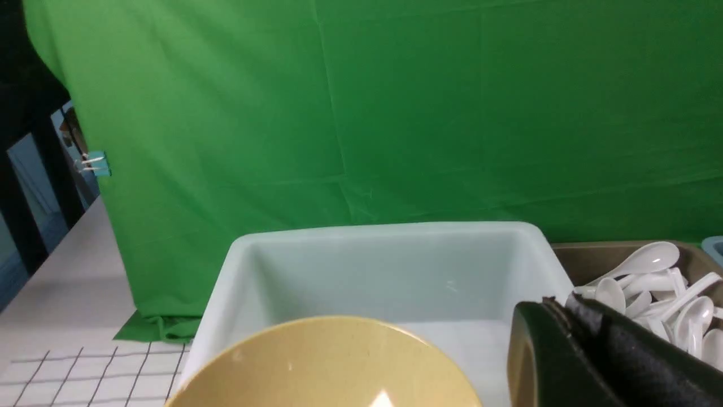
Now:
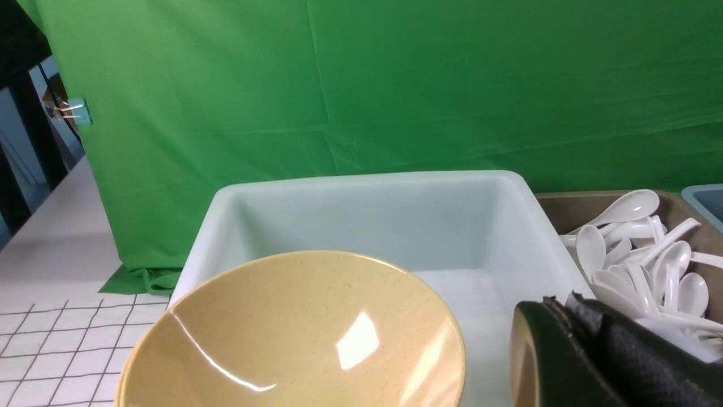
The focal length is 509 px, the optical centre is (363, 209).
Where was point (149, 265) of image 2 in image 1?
[164, 313]
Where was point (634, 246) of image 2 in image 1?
[654, 299]
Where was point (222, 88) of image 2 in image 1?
[240, 140]
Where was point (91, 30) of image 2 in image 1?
[115, 86]
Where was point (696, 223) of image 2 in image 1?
[717, 277]
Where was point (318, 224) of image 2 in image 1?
[334, 274]
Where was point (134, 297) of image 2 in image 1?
[148, 345]
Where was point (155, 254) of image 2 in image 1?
[170, 301]
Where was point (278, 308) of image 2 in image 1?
[295, 376]
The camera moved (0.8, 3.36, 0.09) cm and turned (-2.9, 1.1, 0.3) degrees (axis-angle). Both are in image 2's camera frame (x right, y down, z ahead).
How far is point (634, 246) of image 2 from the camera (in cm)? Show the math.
Match in image 1: (654, 299)
Lens distortion: small
Corrected for the turn = (654, 299) rotated by (2.9, -1.1, -0.3) degrees = (639, 270)
Disparity in y = 270 - 246 = 24 px
Pixels from centre = 270 - 209 = 61 px
Depth = (focal length * move down - pixels from centre * move ahead) / disparity = (509 * 3.36 - 61 * 0.09) / 24 = (1710.24 - 5.49) / 24 = 1704.75 / 24 = 71.0 cm
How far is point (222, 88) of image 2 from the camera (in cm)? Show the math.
Match in image 1: (240, 140)
Lens distortion: small
Corrected for the turn = (240, 140) rotated by (2.9, -1.1, -0.3) degrees = (228, 114)
Disparity in y = 114 - 88 = 26 px
Pixels from centre = 114 - 209 = -95 px
Depth = (focal length * move down - pixels from centre * move ahead) / disparity = (509 * 3.36 - (-95) * 0.09) / 26 = (1710.24 - (-8.55)) / 26 = 1718.79 / 26 = 66.1 cm
